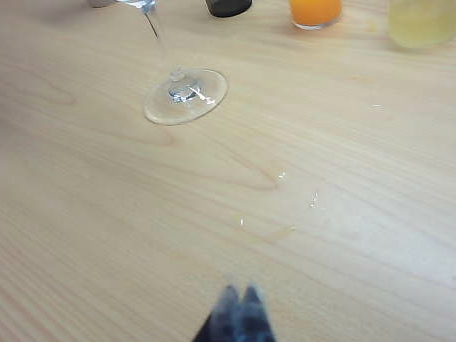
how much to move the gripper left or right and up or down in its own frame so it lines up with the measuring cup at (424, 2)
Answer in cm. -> right by 11.7 centimeters and down by 3.2 centimeters
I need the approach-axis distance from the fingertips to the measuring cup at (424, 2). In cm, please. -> 30.7 centimeters
